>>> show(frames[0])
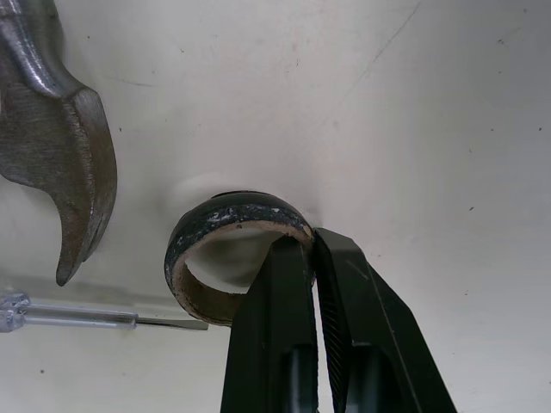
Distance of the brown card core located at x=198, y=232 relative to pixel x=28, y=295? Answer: 0.07 metres
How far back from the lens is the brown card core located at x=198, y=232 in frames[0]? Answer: 0.08 metres
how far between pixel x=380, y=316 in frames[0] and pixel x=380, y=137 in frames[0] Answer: 0.05 metres
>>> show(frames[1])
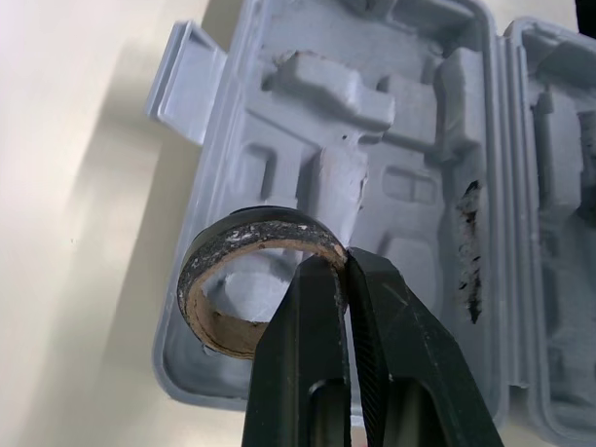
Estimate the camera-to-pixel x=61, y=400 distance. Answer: 0.13 metres
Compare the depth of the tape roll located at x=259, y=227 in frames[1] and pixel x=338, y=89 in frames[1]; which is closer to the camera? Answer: The tape roll located at x=259, y=227 in frames[1]
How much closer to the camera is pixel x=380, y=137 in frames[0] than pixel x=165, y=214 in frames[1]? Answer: 0.06 metres
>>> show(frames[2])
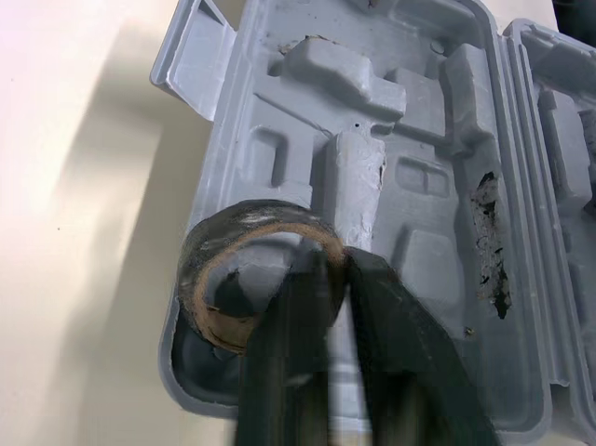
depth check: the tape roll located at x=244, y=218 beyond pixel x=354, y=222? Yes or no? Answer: No
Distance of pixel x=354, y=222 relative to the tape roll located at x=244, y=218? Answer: 0.05 metres
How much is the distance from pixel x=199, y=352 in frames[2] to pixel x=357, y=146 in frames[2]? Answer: 0.09 metres
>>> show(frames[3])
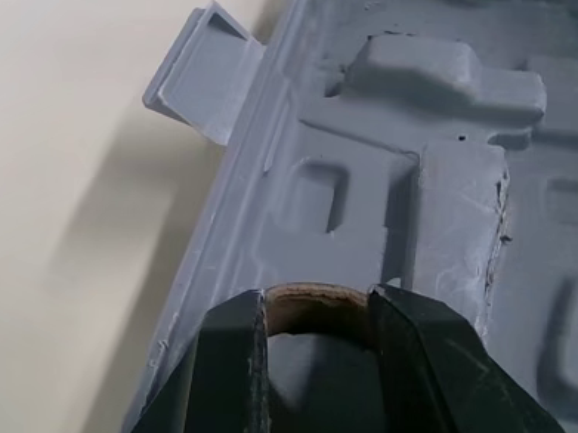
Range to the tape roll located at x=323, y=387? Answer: 0.10 metres
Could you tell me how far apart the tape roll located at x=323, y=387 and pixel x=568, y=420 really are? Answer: 0.05 metres
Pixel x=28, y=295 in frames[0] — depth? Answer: 0.11 metres
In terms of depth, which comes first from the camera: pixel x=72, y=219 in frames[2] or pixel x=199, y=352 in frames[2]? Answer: Pixel x=199, y=352 in frames[2]
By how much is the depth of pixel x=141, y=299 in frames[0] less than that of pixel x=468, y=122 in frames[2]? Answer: 0.05 metres
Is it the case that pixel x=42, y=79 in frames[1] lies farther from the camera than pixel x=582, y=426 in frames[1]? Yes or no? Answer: Yes
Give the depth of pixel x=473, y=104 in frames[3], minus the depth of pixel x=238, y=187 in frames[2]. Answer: 0.03 metres
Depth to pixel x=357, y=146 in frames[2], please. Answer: 0.13 metres
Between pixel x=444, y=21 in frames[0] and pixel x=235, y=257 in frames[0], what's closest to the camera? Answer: Pixel x=444, y=21 in frames[0]
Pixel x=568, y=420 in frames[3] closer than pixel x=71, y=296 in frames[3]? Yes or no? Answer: Yes
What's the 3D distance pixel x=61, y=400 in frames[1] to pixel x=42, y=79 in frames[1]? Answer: 0.12 metres
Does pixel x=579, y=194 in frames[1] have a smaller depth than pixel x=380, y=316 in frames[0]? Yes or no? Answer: No
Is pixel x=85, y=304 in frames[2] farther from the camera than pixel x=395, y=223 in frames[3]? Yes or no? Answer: No
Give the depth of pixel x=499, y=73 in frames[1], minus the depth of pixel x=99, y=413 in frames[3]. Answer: 0.05 metres
